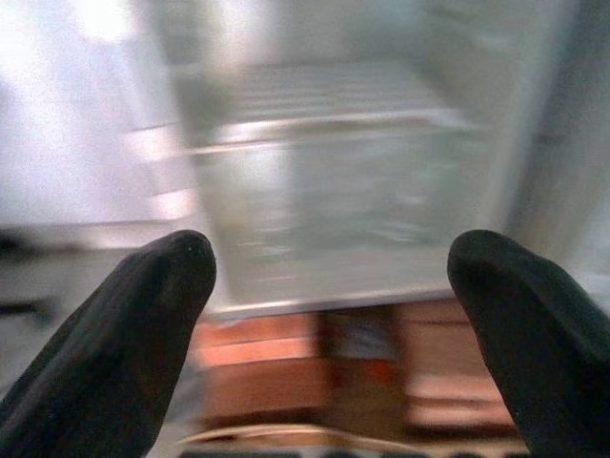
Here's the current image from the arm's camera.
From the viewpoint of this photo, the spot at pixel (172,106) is 43.2 cm away.
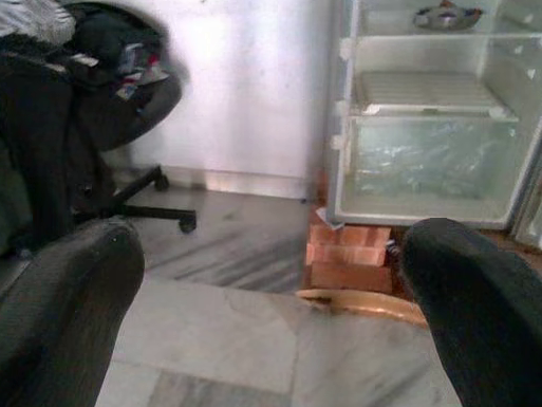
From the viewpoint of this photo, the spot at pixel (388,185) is 108.1 cm away.
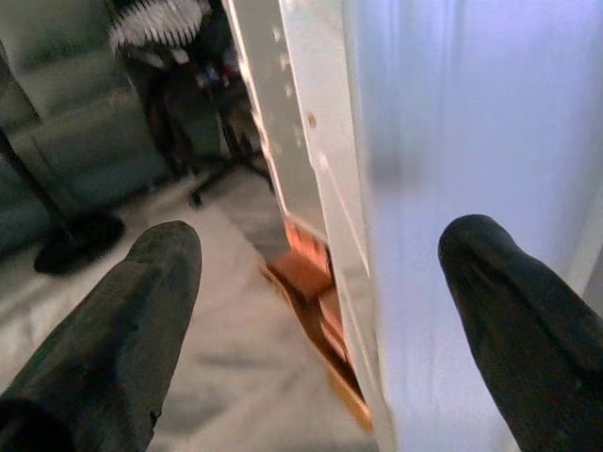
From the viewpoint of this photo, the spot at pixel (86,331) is 5.9 cm away.
